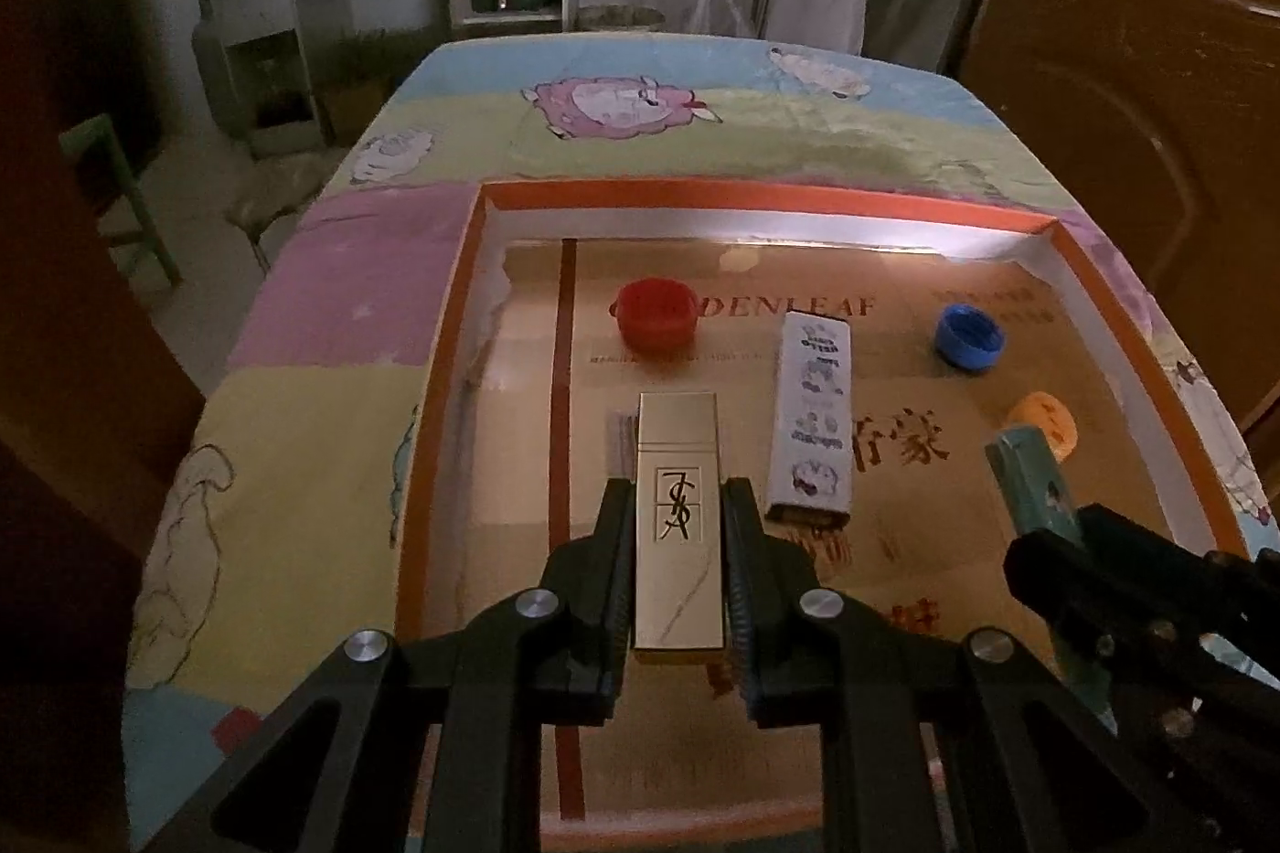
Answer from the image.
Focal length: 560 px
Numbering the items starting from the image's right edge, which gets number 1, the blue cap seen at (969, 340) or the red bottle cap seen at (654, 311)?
the blue cap
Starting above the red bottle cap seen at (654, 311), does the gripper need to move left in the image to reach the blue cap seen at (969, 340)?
no
